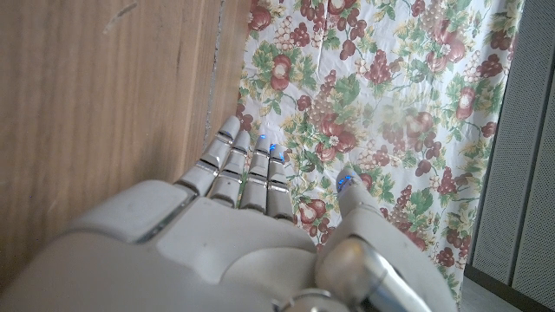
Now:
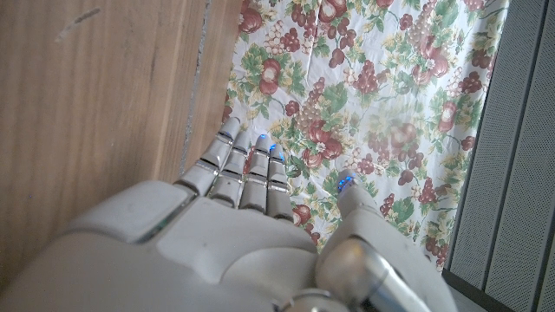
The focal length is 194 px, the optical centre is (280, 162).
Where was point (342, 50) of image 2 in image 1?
[353, 41]
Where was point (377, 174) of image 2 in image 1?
[393, 166]
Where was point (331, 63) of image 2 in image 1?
[342, 55]
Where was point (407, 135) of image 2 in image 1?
[423, 124]
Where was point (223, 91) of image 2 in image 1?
[235, 89]
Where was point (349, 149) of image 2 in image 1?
[363, 141]
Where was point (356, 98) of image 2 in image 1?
[369, 89]
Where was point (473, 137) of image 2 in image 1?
[494, 123]
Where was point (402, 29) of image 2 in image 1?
[415, 15]
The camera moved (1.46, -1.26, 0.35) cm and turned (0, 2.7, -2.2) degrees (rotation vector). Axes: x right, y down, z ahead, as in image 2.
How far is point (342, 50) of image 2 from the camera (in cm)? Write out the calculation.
Match in image 1: (353, 41)
Lens distortion: small, but non-square pixels can throw off triangulation
Depth ~ 57.8 cm
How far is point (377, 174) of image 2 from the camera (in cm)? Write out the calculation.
Match in image 1: (393, 166)
Lens distortion: small
Corrected for the turn = (393, 166) rotated by (0, -2.7, 2.2) degrees = (381, 170)
Shift in x = 381 - 377 = 4 px, too small to triangulate
Depth ~ 63.1 cm
